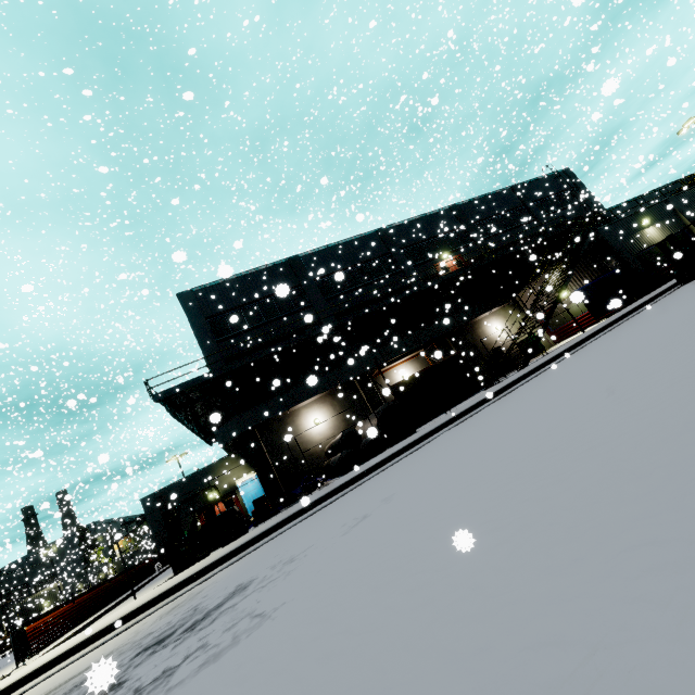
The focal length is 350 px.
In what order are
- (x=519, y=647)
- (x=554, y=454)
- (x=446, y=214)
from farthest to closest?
(x=446, y=214) > (x=554, y=454) > (x=519, y=647)

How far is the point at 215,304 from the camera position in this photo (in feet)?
77.3

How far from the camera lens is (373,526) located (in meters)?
4.48

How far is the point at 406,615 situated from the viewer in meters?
2.03

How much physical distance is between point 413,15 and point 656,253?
67.3 feet

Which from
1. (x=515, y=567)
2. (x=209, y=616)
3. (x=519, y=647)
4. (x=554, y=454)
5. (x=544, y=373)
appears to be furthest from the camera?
(x=544, y=373)

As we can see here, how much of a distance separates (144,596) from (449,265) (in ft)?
90.2

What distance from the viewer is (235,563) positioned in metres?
8.44

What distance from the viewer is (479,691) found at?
128 centimetres

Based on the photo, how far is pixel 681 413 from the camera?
8.71 ft

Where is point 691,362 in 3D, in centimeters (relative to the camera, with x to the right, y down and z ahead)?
(374, 16, 378)

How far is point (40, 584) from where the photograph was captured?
6078cm

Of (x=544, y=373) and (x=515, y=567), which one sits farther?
(x=544, y=373)

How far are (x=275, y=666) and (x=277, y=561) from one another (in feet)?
12.1

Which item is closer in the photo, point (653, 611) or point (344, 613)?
point (653, 611)

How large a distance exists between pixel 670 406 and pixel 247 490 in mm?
26179

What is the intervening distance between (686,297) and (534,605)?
13216 mm

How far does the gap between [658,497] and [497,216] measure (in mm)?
35547

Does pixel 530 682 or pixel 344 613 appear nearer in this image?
pixel 530 682

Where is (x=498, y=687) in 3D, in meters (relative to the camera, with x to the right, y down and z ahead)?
(0.55, 1.23, 1.25)

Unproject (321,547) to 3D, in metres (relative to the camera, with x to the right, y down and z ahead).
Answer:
(-0.36, 2.81, 4.87)

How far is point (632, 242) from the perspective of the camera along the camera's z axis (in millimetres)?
22188

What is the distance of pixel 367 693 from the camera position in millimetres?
1582
